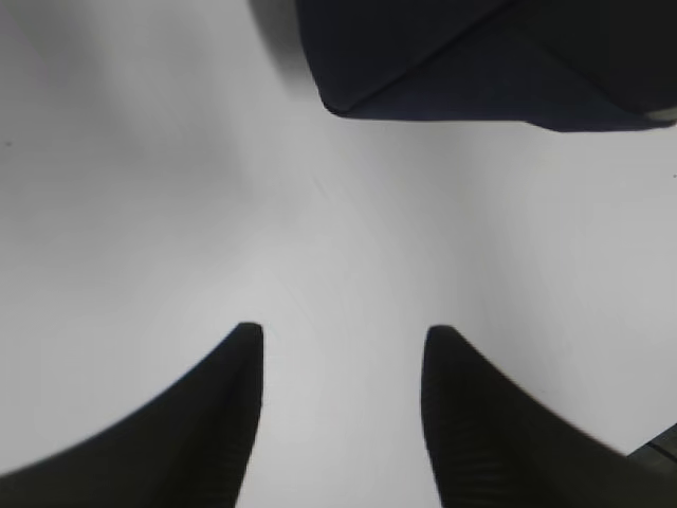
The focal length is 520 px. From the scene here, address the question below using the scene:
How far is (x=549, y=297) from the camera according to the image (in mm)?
293

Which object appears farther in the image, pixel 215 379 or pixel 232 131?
pixel 232 131

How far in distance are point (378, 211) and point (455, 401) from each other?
0.166 metres

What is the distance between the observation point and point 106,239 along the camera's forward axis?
0.217 metres

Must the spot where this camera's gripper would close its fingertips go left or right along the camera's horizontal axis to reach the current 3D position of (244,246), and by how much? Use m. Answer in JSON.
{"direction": "left", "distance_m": 0.045}

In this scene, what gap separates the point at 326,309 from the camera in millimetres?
250

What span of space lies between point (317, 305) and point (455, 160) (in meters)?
0.102

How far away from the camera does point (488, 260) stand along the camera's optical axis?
27.8cm

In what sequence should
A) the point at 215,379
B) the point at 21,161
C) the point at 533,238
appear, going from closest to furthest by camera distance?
1. the point at 215,379
2. the point at 21,161
3. the point at 533,238

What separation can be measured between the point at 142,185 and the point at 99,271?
3.9 cm

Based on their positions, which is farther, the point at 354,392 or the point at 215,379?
the point at 354,392

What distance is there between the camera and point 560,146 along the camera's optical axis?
288 millimetres

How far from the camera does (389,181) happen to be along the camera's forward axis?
0.257m

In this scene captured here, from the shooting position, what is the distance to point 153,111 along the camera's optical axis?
0.220 metres

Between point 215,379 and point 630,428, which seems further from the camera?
point 630,428

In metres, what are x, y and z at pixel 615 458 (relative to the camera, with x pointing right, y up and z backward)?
(0.036, -0.029, -0.069)

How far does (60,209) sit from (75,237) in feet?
0.041

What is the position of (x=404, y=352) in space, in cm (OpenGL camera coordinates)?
(3.4, -5.9, -26.5)

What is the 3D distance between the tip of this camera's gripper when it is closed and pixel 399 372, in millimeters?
152

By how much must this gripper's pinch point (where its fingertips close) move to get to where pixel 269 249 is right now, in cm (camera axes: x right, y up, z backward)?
(-3.4, 2.6, -11.9)

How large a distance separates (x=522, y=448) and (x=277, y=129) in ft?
0.627

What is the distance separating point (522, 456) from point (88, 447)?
56 millimetres

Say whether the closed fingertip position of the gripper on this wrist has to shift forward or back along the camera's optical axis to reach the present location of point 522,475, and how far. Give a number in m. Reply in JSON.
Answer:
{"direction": "back", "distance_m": 0.056}

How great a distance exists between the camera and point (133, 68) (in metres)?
0.217

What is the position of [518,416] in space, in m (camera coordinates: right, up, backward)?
(0.027, -0.027, -0.080)

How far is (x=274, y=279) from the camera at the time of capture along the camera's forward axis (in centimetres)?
24.1

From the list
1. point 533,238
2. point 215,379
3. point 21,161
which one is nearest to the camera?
point 215,379
